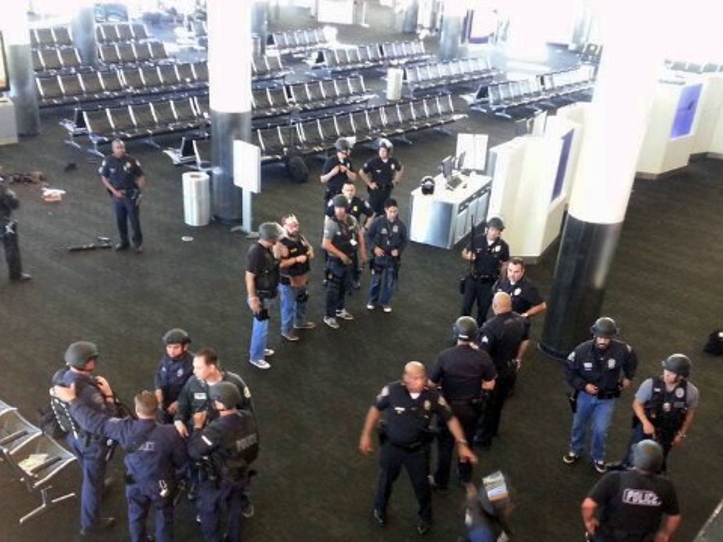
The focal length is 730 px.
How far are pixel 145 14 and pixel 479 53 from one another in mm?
14449

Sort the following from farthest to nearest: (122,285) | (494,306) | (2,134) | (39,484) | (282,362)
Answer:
(2,134) > (122,285) > (282,362) > (494,306) > (39,484)

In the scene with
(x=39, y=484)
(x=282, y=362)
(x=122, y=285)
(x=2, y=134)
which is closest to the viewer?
(x=39, y=484)

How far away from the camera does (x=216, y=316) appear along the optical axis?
883 cm

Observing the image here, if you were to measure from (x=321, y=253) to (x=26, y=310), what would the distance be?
4140 millimetres

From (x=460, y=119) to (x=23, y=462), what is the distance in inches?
610

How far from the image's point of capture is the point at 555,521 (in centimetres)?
609

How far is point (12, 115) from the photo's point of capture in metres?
14.5

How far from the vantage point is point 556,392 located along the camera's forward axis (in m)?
7.95

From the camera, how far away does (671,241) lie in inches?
512

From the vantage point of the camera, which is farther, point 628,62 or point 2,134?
point 2,134

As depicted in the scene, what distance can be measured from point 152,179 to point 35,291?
4724 millimetres

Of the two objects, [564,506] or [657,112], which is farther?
[657,112]

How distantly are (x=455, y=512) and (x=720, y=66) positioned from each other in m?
25.7

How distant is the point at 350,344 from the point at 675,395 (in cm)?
372

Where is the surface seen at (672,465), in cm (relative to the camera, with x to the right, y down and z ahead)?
(294, 185, 697)

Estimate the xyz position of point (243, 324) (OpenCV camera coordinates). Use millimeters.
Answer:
(-1412, 638, 8702)

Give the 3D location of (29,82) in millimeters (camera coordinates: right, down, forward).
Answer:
(-6824, -3883, 14899)

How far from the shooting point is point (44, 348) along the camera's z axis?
7.89 meters

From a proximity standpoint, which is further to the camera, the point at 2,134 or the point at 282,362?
the point at 2,134

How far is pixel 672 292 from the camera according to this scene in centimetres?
1087

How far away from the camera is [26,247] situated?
1028cm

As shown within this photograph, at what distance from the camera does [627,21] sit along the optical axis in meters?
7.10
